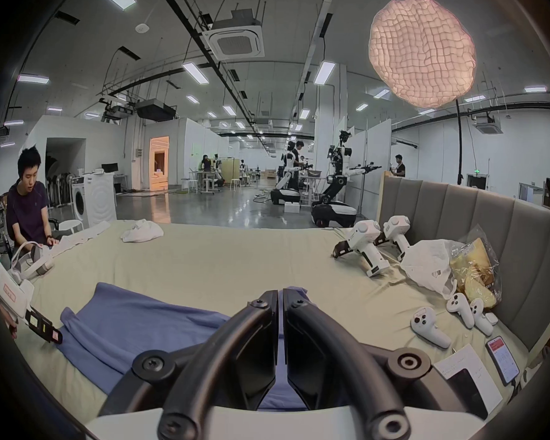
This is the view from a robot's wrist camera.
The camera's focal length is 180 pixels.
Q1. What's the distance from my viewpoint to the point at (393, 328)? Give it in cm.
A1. 31.1 centimeters

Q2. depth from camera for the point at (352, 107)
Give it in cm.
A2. 593.9 centimeters

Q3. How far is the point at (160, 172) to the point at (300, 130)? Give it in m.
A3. 6.231 meters

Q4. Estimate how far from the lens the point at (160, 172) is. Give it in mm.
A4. 6375 millimeters

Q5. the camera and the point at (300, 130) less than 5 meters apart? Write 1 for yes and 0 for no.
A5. 0

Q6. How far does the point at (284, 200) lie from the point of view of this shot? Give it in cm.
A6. 403.8 centimeters

